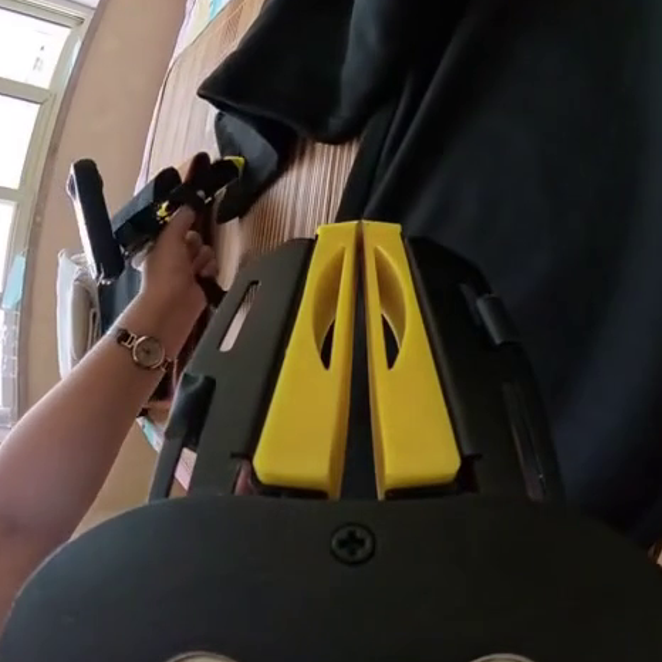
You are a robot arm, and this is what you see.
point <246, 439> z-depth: 7 cm
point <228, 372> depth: 8 cm
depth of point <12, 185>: 127 cm
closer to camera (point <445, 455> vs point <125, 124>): point <445, 455>
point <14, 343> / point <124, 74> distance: 113 cm
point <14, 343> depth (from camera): 124 cm
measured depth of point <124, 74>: 123 cm
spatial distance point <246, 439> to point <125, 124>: 166 cm
